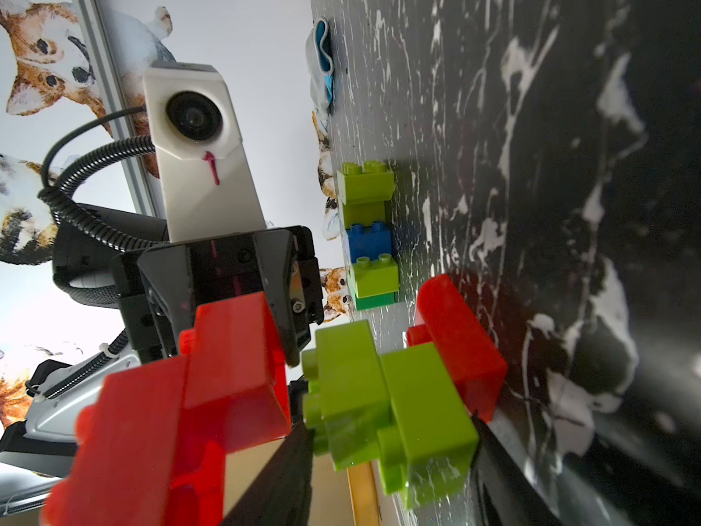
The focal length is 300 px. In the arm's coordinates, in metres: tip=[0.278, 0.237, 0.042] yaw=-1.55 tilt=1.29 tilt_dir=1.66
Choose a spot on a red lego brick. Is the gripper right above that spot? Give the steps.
Red lego brick: pixel (476, 366)
Going straight down, the gripper lands at: (489, 408)
Error right in the image ~ 0.001 m
Error up in the image ~ 0.023 m
Image right, in the arm's axes = (cos(yaw), sin(yaw)) = (cos(-1.55), sin(-1.55)) = (0.021, -1.000)
Image up, in the arm's axes = (-sin(yaw), cos(yaw)) = (1.000, 0.021)
Move = error right * image right + error up * image up = 0.001 * (0.021, -1.000) + 0.023 * (1.000, 0.021) = (0.023, -0.001) m
New position = tip + move = (0.278, 0.237) + (0.023, -0.001) = (0.301, 0.236) m
Distance to move = sqrt(0.023**2 + (-0.001)**2) = 0.023 m
Lined up (within 0.02 m)? 0.023 >= 0.02, so no
